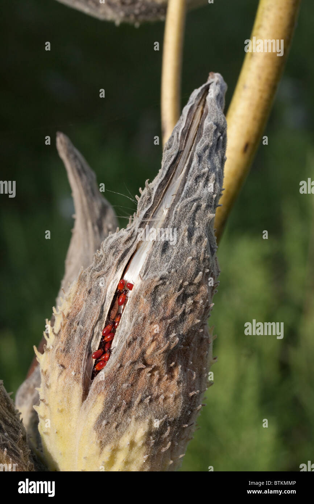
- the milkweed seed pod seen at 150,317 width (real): 3 centimeters
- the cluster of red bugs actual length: 2 centimeters
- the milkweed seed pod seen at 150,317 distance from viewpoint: 16 centimeters
